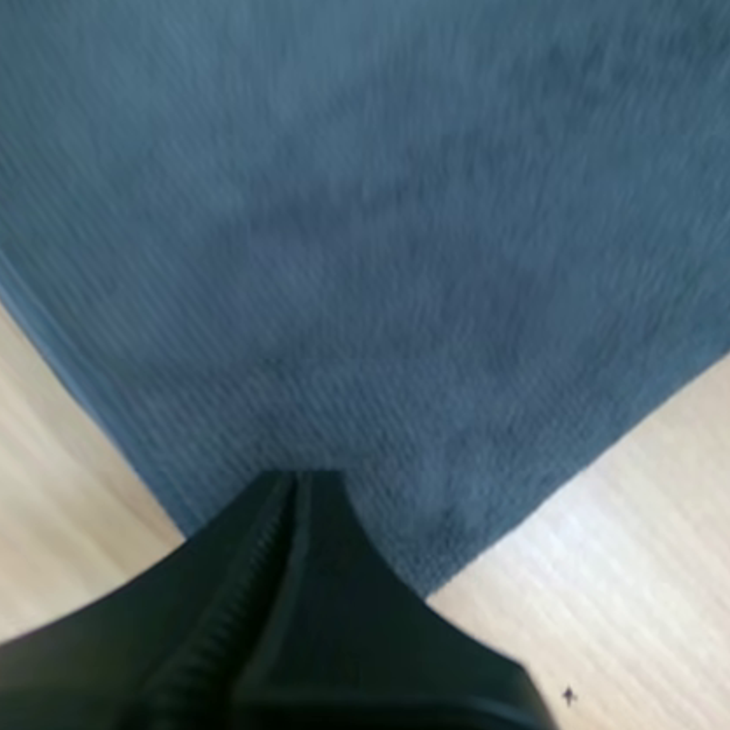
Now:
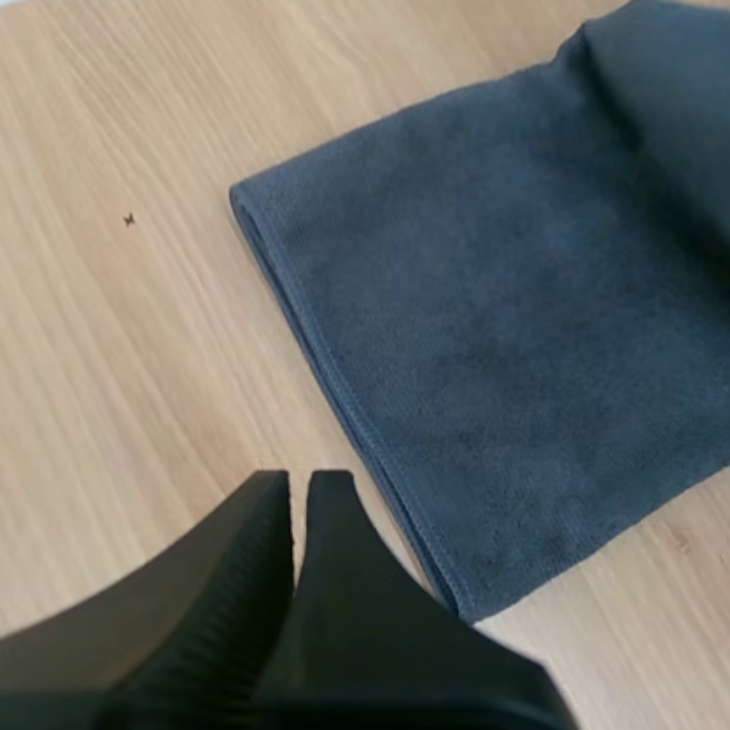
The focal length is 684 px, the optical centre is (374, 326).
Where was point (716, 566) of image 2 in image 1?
out of view
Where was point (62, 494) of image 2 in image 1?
out of view
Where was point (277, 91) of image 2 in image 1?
out of view
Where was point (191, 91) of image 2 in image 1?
out of view
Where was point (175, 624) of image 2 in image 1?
on the gripper
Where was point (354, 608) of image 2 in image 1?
on the gripper
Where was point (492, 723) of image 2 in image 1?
on the gripper
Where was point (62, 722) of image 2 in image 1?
on the gripper
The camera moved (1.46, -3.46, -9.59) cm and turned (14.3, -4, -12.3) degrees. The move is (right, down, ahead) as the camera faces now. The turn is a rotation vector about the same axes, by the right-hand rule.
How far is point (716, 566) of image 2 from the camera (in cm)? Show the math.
In image 1: out of view, so can't triangulate
Depth by eye ≈ 26.2 cm
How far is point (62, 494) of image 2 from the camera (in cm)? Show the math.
In image 1: out of view, so can't triangulate
Depth by eye ≈ 23.8 cm
